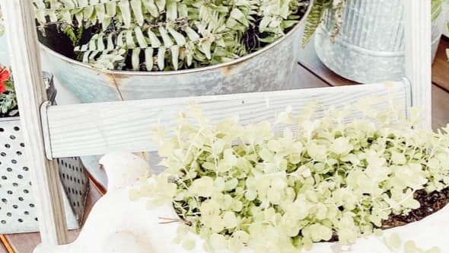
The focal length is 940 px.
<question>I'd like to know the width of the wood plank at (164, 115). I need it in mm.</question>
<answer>~64mm</answer>
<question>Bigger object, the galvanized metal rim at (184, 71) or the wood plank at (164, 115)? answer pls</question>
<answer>The wood plank</answer>
